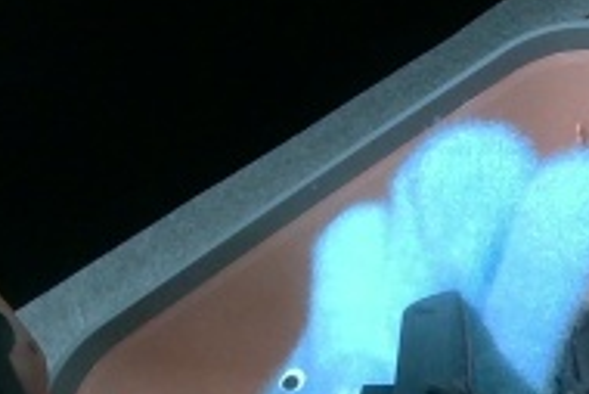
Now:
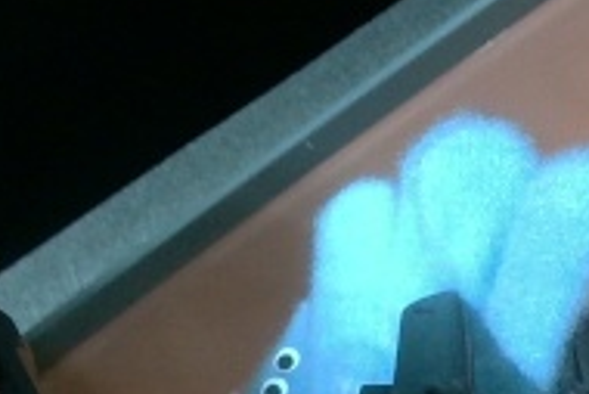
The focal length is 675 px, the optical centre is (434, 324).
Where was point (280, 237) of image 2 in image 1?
[288, 253]
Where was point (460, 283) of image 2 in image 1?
moved
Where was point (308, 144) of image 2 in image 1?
[311, 188]
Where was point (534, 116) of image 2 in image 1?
hidden
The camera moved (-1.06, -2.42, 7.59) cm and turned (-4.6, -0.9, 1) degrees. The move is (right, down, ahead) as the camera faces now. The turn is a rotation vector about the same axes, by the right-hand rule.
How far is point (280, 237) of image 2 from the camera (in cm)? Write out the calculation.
Match in image 1: (288, 253)
Lens distortion: small
Without the rotation = (288, 253) rotated by (4.6, 0.9, -1) degrees = (296, 200)
Shift in y = 200 - 237 = -37 px
Pixels from centre = 200 - 324 = -124 px
Depth = (focal length * move down - pixels from centre * move ahead) / shift = (675 * (-2.42) - (-124) * 7.59) / (-37) = (-1633.5 - (-941.16)) / (-37) = -692.34 / (-37) = 18.7 cm
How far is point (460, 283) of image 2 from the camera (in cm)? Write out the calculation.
Match in image 1: it moved, so can't triangulate
Depth by eye: about 10.2 cm
